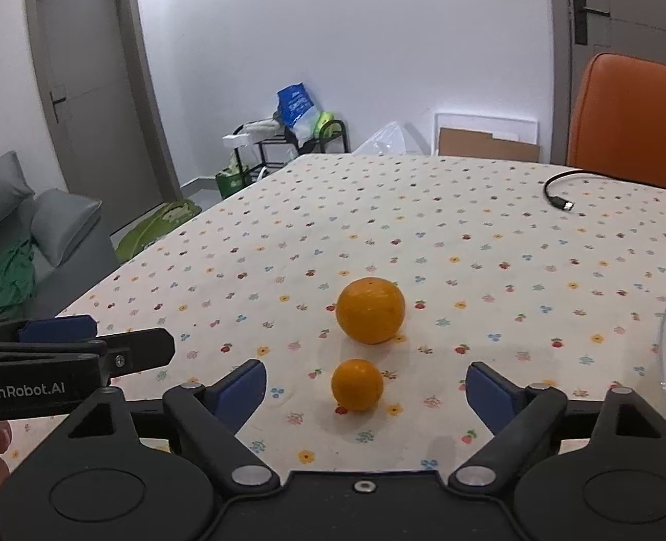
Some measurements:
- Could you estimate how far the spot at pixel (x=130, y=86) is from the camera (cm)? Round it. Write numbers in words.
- two hundred twenty-three centimetres
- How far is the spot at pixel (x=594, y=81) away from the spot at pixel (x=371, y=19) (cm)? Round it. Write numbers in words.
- one hundred forty-two centimetres
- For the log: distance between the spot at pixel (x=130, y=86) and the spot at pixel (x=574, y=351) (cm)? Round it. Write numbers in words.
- two hundred ninety-four centimetres
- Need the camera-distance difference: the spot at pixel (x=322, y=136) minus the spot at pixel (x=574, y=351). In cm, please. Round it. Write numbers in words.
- one hundred fifty-seven centimetres
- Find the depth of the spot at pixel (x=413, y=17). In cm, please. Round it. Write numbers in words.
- one hundred thirty-nine centimetres
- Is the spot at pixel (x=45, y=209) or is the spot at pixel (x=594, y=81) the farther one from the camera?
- the spot at pixel (x=45, y=209)
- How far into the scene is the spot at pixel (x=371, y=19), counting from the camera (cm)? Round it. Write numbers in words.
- one hundred forty-eight centimetres
